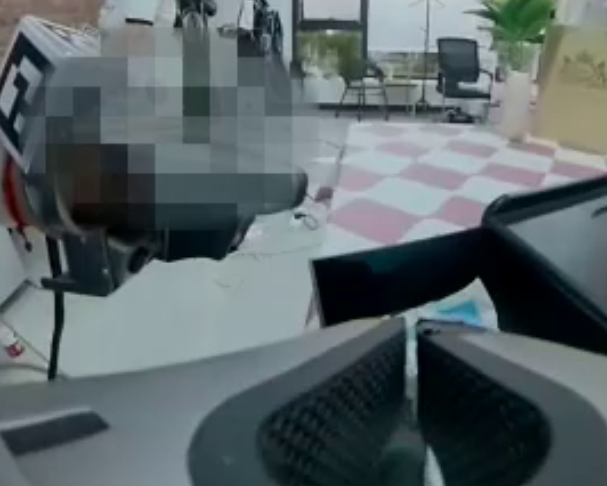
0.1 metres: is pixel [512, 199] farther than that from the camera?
Yes

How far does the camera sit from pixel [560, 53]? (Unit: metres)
0.419 metres

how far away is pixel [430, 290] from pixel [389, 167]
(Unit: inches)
10.6 inches

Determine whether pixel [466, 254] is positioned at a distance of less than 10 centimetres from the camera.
No

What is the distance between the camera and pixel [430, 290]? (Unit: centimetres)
22.3 centimetres

